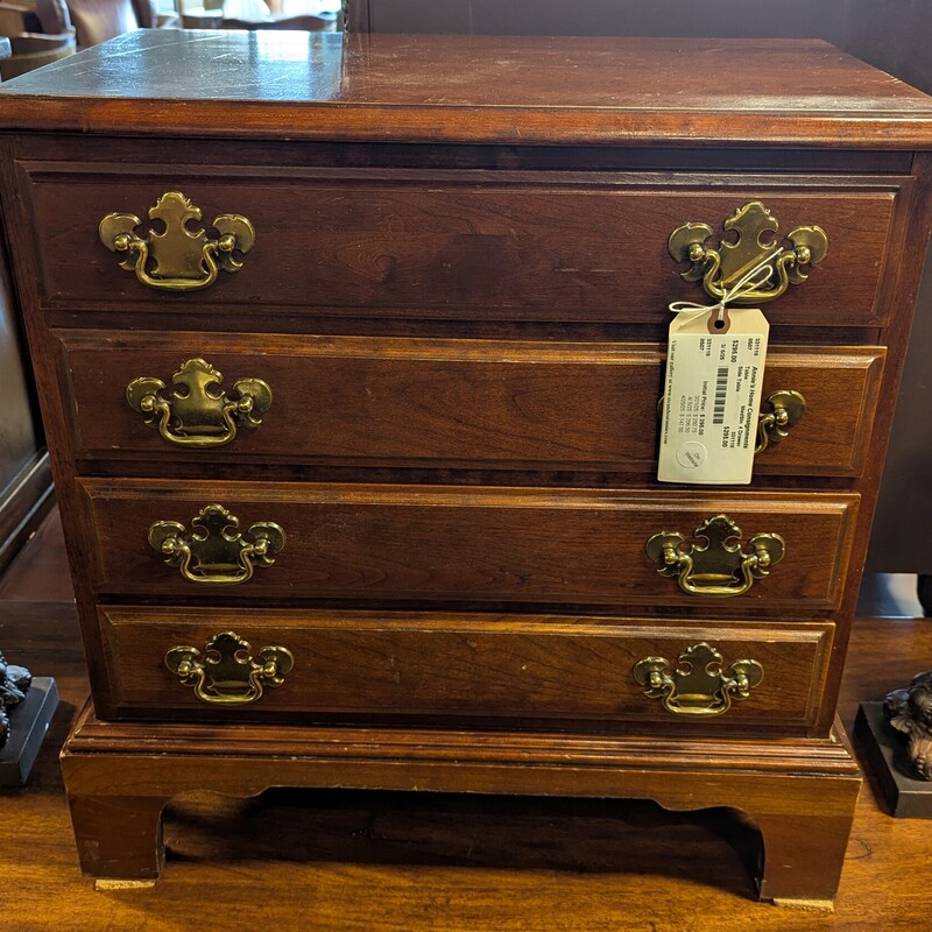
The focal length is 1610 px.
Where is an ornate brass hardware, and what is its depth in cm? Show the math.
Pixel: (748, 254)
Opposite edges: (671, 255), (827, 251)
Size in the image = sqrt((827 - 671)^2 + (255 - 251)^2) = 156 px
Real size: about 10.3 cm
Depth = focal length * real size / size in the image = 1610 * 10.3 / 156 = 106.3 cm
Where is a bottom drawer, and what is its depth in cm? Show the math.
Pixel: (466, 665)
Opposite edges: (111, 659), (821, 677)
Size in the image = sqrt((821 - 111)^2 + (677 - 659)^2) = 710 px
Real size: about 53.2 cm
Depth = focal length * real size / size in the image = 1610 * 53.2 / 710 = 120.6 cm
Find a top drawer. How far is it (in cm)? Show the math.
Pixel: (461, 239)
Opposite edges: (35, 232), (895, 246)
Size in the image = sqrt((895 - 35)^2 + (246 - 232)^2) = 860 px
Real size: about 57.0 cm
Depth = focal length * real size / size in the image = 1610 * 57.0 / 860 = 106.7 cm
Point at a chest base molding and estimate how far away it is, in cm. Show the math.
Pixel: (458, 761)
Opposite edges: (62, 767), (854, 796)
Size in the image = sqrt((854 - 62)^2 + (796 - 767)^2) = 793 px
Real size: about 60.8 cm
Depth = focal length * real size / size in the image = 1610 * 60.8 / 793 = 123.4 cm
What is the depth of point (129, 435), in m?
1.131
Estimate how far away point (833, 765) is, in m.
1.220
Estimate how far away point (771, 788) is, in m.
1.230
